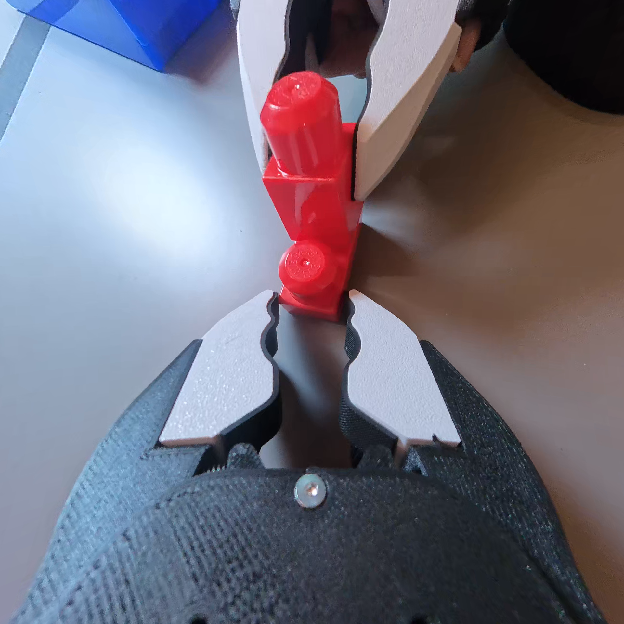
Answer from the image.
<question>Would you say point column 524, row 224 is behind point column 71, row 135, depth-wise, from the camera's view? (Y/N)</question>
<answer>N</answer>
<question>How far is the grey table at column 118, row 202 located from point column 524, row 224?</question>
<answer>26.9 centimetres</answer>
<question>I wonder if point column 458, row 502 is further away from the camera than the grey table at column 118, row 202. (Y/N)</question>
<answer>N</answer>
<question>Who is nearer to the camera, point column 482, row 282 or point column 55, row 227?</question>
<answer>point column 482, row 282</answer>
